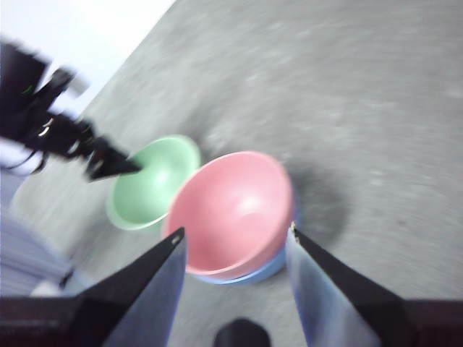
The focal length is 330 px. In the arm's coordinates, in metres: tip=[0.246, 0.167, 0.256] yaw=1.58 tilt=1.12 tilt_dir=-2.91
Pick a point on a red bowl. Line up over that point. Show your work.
Red bowl: pixel (231, 202)
Where the gripper would land: below the picture
Error right in the picture ~ -0.095 m
Error up in the picture ~ 0.174 m
Picture right, in the arm's axes = (cos(yaw), sin(yaw)) = (cos(1.58), sin(1.58)) = (-0.009, 1.000)
Picture up, in the arm's axes = (-sin(yaw), cos(yaw)) = (-1.000, -0.009)
Move = error right * picture right + error up * picture up = -0.095 * (-0.009, 1.000) + 0.174 * (-1.000, -0.009) = (-0.173, -0.097) m
Target = tip + move = (0.246, 0.167) + (-0.173, -0.097) = (0.073, 0.070) m
Distance to move = sqrt((-0.173)**2 + (-0.097)**2) = 0.198 m
Lined up before the move (within 0.02 m)? 0.198 >= 0.02, so no
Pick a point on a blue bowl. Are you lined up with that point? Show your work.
Blue bowl: pixel (268, 269)
Where the gripper would land: below the picture
Error right in the picture ~ -0.042 m
Error up in the picture ~ 0.065 m
Picture right, in the arm's axes = (cos(yaw), sin(yaw)) = (cos(1.58), sin(1.58)) = (-0.009, 1.000)
Picture up, in the arm's axes = (-sin(yaw), cos(yaw)) = (-1.000, -0.009)
Move = error right * picture right + error up * picture up = -0.042 * (-0.009, 1.000) + 0.065 * (-1.000, -0.009) = (-0.065, -0.043) m
Target = tip + move = (0.246, 0.167) + (-0.065, -0.043) = (0.181, 0.124) m
Distance to move = sqrt((-0.065)**2 + (-0.043)**2) = 0.078 m
Lined up (within 0.02 m)? 0.078 >= 0.02, so no
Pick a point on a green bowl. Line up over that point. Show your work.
Green bowl: pixel (151, 181)
Where the gripper would land: below the picture
Error right in the picture ~ -0.242 m
Error up in the picture ~ 0.258 m
Picture right, in the arm's axes = (cos(yaw), sin(yaw)) = (cos(1.58), sin(1.58)) = (-0.009, 1.000)
Picture up, in the arm's axes = (-sin(yaw), cos(yaw)) = (-1.000, -0.009)
Move = error right * picture right + error up * picture up = -0.242 * (-0.009, 1.000) + 0.258 * (-1.000, -0.009) = (-0.256, -0.244) m
Target = tip + move = (0.246, 0.167) + (-0.256, -0.244) = (-0.010, -0.077) m
Distance to move = sqrt((-0.256)**2 + (-0.244)**2) = 0.354 m
Lined up before the move (within 0.02 m)? 0.354 >= 0.02, so no
